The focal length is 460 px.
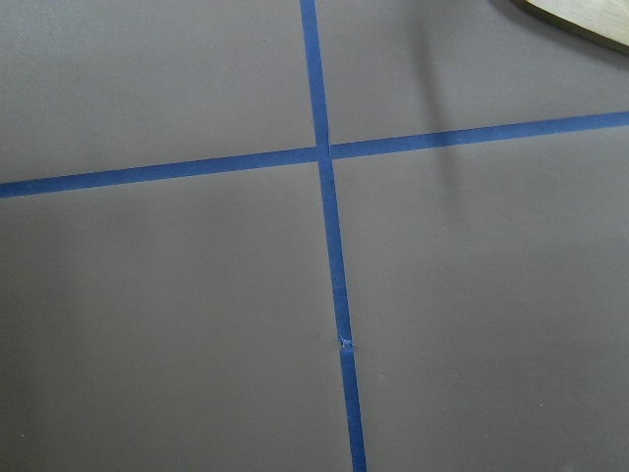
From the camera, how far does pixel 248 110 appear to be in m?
0.308

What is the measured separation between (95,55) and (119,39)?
0.062ft

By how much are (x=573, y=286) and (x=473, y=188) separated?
9.8 cm

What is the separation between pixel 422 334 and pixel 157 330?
0.183m

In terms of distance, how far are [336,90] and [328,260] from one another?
11.4 centimetres

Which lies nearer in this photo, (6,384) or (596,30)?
(596,30)

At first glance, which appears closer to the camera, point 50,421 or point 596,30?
point 596,30

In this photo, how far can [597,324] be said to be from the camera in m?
0.318

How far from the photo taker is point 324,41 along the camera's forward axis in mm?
305

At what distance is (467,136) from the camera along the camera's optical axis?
310 mm

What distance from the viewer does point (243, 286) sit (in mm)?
315

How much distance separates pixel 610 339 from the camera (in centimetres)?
31.9

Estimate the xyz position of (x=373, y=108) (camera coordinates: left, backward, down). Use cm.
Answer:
(-4.0, -30.8, -8.8)

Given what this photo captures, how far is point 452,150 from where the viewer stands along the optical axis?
0.310 m

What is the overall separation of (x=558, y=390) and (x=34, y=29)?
17.15 inches

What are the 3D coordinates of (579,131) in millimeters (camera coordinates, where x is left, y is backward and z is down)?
(-180, -310, -73)

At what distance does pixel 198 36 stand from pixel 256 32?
0.127 ft

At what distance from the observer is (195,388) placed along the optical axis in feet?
1.045

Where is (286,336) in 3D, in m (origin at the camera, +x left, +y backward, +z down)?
(0.020, -0.317, 0.068)

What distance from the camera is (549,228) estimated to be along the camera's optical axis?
1.030 ft
